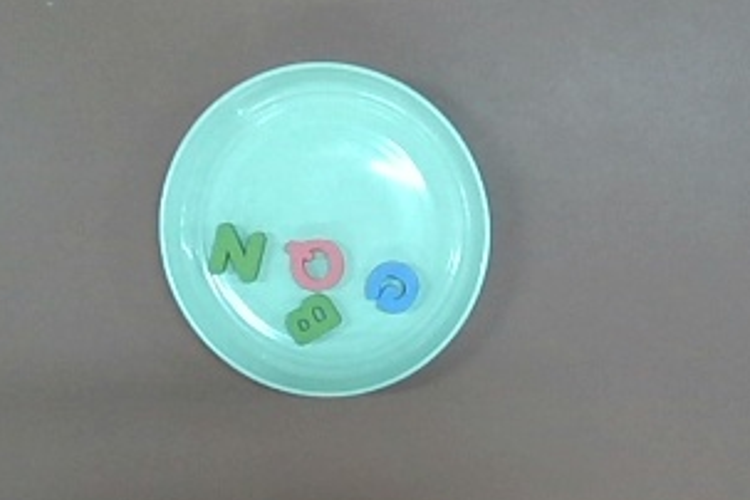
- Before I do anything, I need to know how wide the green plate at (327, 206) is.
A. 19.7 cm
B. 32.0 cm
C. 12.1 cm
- A. 19.7 cm
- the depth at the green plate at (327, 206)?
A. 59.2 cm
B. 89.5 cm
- A. 59.2 cm
